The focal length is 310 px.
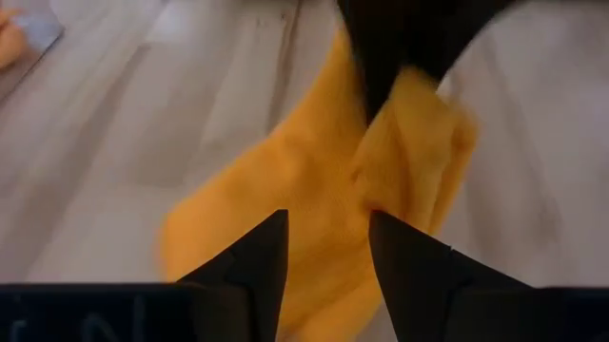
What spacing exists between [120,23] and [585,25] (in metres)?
0.446

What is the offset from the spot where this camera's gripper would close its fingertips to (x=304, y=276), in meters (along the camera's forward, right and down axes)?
(0.034, -0.011, 0.029)

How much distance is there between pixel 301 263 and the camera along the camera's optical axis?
14.4cm

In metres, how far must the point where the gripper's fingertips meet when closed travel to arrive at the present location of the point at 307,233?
0.039

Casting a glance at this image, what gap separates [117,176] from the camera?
0.200 m

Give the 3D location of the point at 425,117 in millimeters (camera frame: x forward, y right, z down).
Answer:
(111, 43, -20)

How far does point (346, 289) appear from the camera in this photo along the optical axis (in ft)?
0.474

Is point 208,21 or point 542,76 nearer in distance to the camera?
point 542,76

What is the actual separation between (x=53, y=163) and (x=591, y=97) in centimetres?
39.6

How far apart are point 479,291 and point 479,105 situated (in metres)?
0.216

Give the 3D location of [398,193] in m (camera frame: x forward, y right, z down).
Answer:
(0.114, 0.034, 0.007)

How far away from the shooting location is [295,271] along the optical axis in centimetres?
14.4

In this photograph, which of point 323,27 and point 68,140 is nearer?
point 68,140

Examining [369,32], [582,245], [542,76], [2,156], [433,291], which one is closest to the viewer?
[433,291]

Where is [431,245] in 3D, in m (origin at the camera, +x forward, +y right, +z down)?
(0.076, 0.031, 0.018)

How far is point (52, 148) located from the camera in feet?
0.703

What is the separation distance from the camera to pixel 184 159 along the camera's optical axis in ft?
0.682

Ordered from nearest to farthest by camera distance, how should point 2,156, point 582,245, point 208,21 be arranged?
point 582,245, point 2,156, point 208,21

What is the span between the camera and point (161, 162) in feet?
0.676

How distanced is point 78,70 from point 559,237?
0.373m

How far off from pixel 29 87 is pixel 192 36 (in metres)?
0.139

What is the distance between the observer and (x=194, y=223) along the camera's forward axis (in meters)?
0.151

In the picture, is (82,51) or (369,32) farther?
(82,51)

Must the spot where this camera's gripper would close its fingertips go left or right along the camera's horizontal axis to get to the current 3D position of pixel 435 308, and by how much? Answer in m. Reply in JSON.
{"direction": "right", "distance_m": 0.018}

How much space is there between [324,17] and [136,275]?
272 millimetres

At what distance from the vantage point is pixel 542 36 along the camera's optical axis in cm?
27.9

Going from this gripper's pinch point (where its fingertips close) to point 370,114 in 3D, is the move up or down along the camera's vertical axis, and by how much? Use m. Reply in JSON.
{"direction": "up", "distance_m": 0.043}
